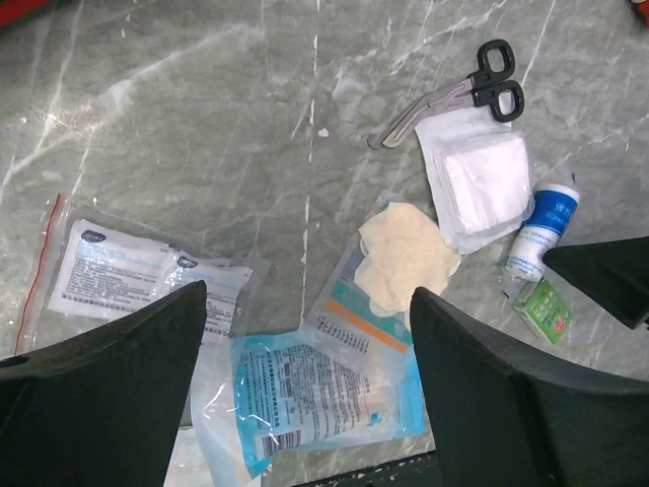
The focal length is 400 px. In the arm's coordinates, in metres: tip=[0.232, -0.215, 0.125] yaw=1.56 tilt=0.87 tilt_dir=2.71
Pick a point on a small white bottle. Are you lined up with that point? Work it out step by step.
Small white bottle: at (558, 200)
Going straight down, the gripper lands at: (236, 255)
Offset right in the image ≈ 0.256 m
Offset up in the image ≈ 0.038 m
Image right, in the arm's axes = (cos(yaw), sin(yaw)) = (cos(1.56), sin(1.56)) = (0.011, 1.000)
Image up, in the arm's axes = (-sin(yaw), cos(yaw)) = (-1.000, 0.011)
Move = offset right × image right + offset up × image up = 0.256 × (0.011, 1.000) + 0.038 × (-1.000, 0.011) = (-0.035, 0.256) m
New position = tip + move = (0.232, -0.215) + (-0.035, 0.256) = (0.197, 0.041) m
Length of the move = √((-0.035)² + 0.256²) = 0.258 m
Lined up (within 0.02 m)? 0.258 ≥ 0.02, so no
